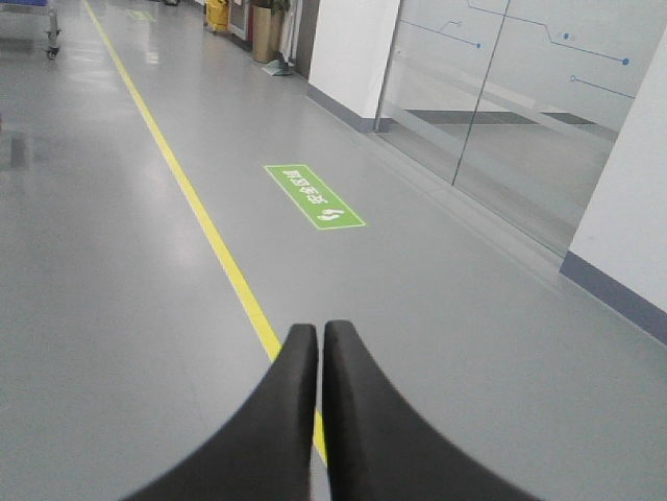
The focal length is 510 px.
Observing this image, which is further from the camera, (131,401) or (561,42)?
(561,42)

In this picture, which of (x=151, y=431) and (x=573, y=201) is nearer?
(x=151, y=431)

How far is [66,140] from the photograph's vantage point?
2722 millimetres

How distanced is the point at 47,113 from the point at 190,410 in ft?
7.937

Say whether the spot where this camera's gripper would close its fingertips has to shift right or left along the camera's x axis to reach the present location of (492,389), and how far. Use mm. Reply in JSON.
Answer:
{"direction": "right", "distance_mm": 506}

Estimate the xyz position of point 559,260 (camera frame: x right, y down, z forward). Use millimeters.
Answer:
(1096, 152, 2405)

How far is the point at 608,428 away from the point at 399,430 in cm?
171.0

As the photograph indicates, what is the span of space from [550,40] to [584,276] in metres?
1.086

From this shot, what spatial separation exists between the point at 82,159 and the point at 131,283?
1111 millimetres

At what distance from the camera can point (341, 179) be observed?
9.394ft

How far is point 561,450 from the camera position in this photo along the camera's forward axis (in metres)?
1.380

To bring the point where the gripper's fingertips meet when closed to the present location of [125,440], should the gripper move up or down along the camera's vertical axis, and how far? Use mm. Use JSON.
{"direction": "down", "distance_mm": 465}

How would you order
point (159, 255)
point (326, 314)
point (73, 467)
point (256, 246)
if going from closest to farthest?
point (73, 467), point (326, 314), point (159, 255), point (256, 246)

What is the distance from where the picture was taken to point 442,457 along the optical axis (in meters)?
0.067

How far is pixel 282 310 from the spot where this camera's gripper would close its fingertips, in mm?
1633

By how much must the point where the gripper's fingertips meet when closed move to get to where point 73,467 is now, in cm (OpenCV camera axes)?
(-54.2, 49.1, 101.1)

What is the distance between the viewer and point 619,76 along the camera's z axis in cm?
212.1

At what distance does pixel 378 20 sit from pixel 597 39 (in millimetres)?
1543

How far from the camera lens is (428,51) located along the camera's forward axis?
3.164 m

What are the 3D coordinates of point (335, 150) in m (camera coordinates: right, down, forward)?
(0.081, -0.486, 3.267)

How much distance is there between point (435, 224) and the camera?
2.539 meters

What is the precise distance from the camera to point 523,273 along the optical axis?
2.232 m

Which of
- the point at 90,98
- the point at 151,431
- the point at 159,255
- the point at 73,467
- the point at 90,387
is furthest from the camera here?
the point at 90,98

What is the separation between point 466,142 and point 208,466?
3.033m

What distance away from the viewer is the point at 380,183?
2.912m

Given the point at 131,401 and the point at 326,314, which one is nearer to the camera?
the point at 131,401

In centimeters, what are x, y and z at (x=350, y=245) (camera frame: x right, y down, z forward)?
(12.2, 7.8, 220.7)
